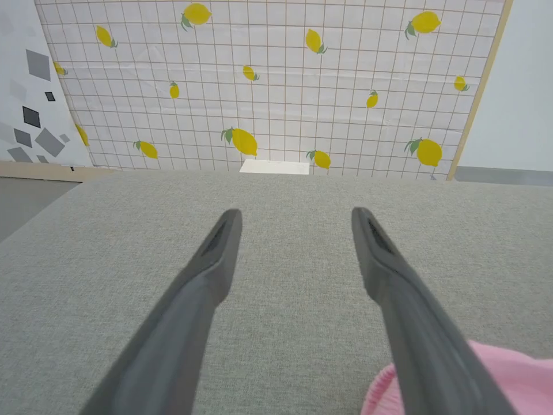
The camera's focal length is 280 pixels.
Q: Tell me the distance from the camera to the lemon-patterned grid panel at (276,86). Give it in mm. Return JSON.
A: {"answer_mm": 795}
Q: Tell me the distance from the camera to the surface at (432,119). Give it in mm. Return JSON.
A: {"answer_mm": 795}
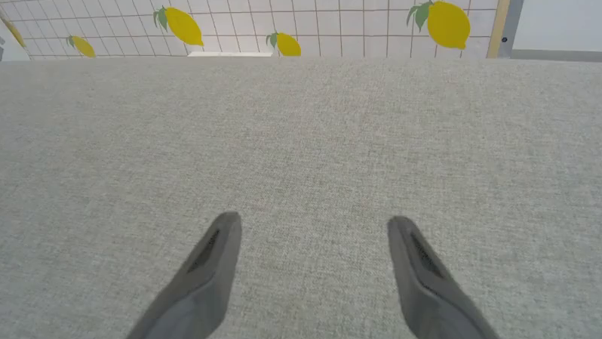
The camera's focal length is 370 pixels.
Q: Tell me the distance from the camera to the surface at (186,156). Give it in mm. Return JSON.
A: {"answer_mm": 218}
Q: Tell me the distance from the camera to the surface at (236,172). Give it in mm. Return JSON.
A: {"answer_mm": 202}
